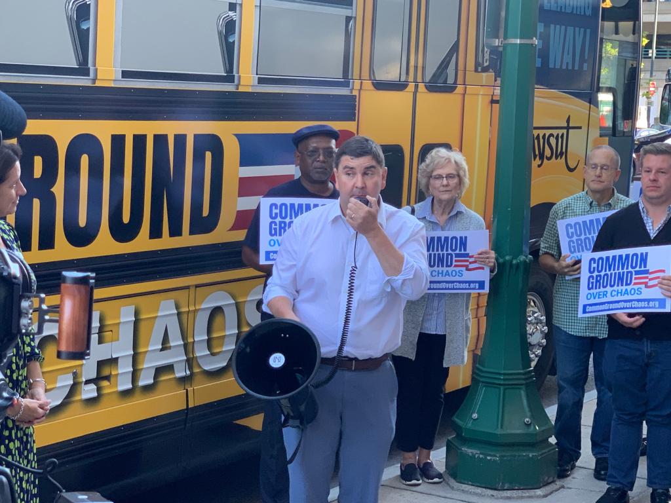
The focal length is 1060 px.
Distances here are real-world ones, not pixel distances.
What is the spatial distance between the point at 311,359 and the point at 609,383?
2.19 metres

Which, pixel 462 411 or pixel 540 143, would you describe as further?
pixel 540 143

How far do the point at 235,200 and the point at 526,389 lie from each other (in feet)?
6.37

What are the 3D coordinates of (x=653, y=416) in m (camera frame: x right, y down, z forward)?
(1.56, 0.81, 5.21)

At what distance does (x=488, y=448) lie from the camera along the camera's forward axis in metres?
5.62

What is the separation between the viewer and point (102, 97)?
435 centimetres

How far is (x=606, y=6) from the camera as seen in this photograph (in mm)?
8133

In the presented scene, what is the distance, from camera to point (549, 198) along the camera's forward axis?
7.58 metres

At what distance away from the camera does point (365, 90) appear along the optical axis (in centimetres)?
571

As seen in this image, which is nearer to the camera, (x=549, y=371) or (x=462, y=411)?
(x=462, y=411)

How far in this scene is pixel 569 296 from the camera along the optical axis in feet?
19.2

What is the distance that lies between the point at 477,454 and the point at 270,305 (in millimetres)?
2146

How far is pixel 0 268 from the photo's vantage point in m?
2.67

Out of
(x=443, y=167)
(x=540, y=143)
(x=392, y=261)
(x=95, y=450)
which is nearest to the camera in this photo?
(x=392, y=261)

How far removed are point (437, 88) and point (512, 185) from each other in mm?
937

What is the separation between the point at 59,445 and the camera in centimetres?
437

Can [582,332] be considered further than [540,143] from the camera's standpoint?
No

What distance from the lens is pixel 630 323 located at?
5.12 meters

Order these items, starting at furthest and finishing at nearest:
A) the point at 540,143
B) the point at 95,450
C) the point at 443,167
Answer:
the point at 540,143 > the point at 443,167 > the point at 95,450

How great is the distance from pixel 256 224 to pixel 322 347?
122 cm

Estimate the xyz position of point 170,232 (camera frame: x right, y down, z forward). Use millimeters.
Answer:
(-743, -84, 4770)

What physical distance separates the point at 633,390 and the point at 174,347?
2.25 meters

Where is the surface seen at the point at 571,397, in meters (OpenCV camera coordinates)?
(1.31, 0.81, 5.88)
